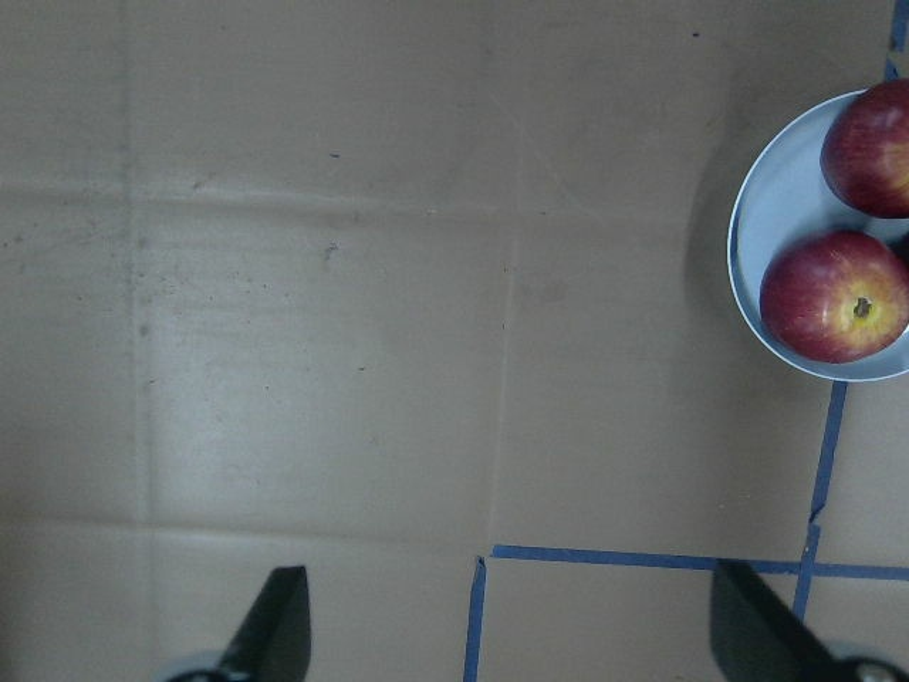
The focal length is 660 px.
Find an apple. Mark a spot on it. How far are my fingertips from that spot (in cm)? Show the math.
Where the fingertips would meet: at (506, 580), depth: about 16.0 cm
Apple: at (834, 290), depth: about 37.4 cm
Forward = object depth - fingertip depth = 37.4 - 16.0 = 21.4 cm
Right of the fingertips: about 20.3 cm
Down from the fingertips: about -8.8 cm
Total distance = sqrt(forward^2 + right^2 + down^2) = sqrt(21.4^2 + 20.3^2 + (-8.8)^2) = 30.8 cm
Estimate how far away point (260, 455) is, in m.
0.465
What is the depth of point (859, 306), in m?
0.373
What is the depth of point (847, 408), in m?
0.458
